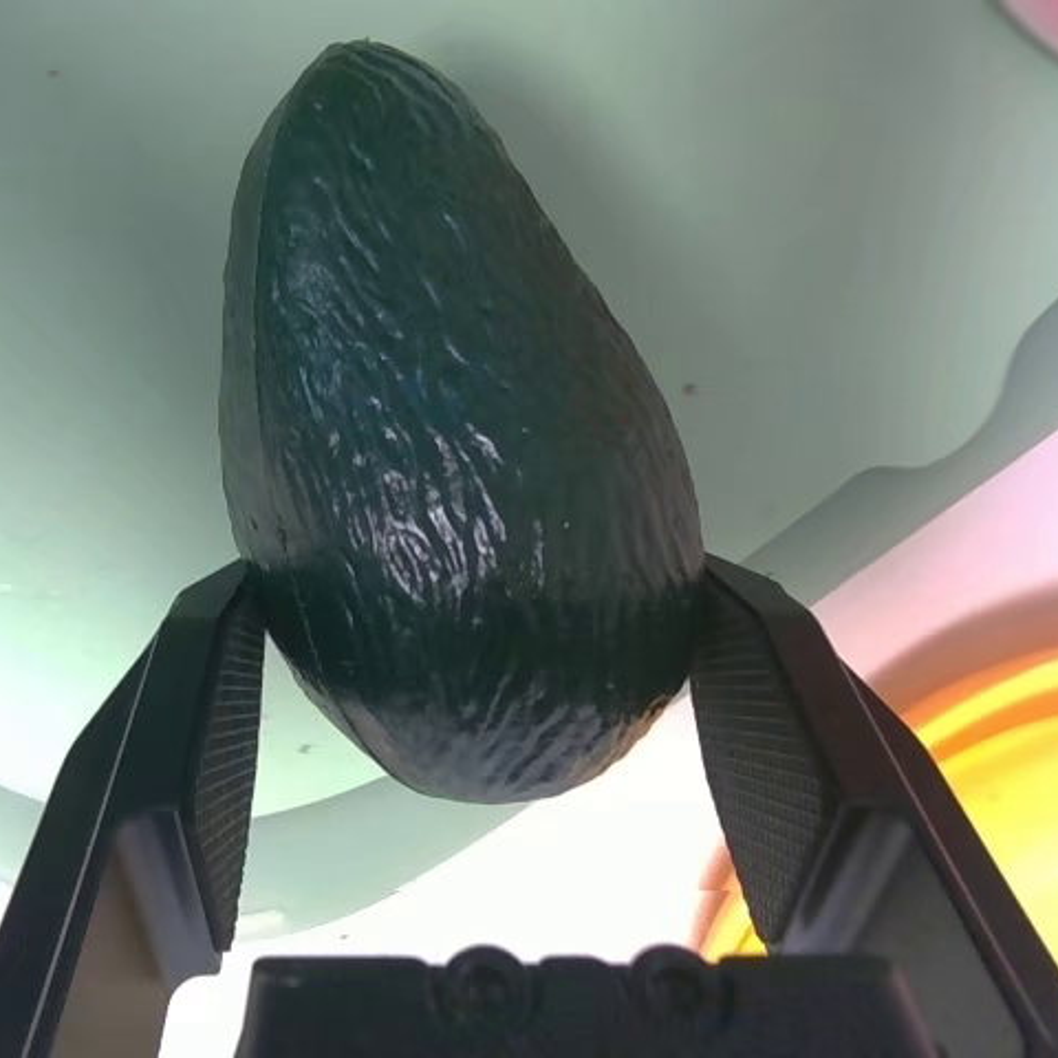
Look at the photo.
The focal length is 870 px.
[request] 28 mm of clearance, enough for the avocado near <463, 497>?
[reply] no
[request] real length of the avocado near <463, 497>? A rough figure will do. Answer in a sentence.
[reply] The true length of the avocado near <463, 497>, not its pixel size, is 87 mm.
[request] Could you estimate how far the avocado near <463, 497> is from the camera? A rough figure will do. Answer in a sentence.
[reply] The camera is separated from the avocado near <463, 497> by 94 mm.
